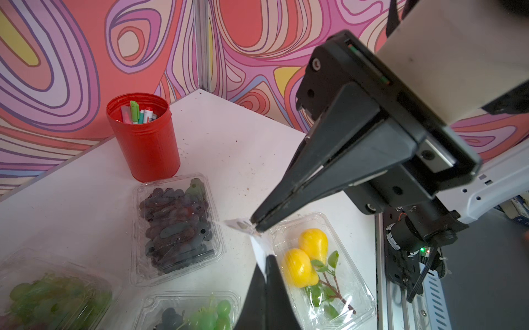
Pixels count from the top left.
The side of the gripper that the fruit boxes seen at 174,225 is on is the left.
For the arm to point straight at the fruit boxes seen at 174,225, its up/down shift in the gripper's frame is 13.7 cm down.
